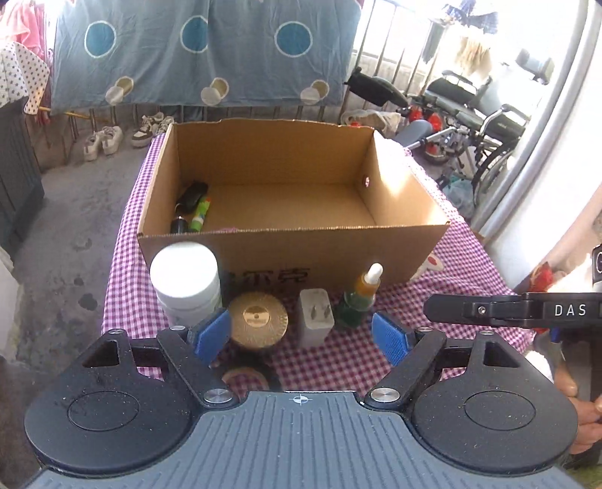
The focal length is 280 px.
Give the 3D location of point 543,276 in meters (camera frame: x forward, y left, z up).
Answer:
(0.884, -1.046, -0.123)

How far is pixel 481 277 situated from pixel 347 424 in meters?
0.434

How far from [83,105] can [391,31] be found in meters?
1.830

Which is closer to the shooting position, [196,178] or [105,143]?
[196,178]

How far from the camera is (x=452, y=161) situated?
111.6 centimetres

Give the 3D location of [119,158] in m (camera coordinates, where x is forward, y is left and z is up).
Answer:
(1.150, 0.917, 0.449)

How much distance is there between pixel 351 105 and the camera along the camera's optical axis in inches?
63.95

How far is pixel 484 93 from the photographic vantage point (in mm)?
1249

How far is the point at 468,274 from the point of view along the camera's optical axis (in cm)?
38.0

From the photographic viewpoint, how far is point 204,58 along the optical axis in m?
1.142

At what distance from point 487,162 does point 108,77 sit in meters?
1.982

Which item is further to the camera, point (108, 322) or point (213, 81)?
point (213, 81)

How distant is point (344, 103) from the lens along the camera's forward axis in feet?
5.276

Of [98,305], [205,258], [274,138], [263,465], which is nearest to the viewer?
[263,465]

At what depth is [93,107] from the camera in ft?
3.637

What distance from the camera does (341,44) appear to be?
1.256 metres

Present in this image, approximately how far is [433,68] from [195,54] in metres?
1.483

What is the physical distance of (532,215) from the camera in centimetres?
89.9

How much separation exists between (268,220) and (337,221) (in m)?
0.098

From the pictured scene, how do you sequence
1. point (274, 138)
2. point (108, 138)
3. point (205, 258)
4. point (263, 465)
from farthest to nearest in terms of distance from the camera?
point (108, 138) > point (274, 138) > point (205, 258) > point (263, 465)

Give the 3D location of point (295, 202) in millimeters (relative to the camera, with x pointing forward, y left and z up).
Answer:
(406, 10, 65)

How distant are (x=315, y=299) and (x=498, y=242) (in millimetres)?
1240

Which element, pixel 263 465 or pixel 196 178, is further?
pixel 196 178
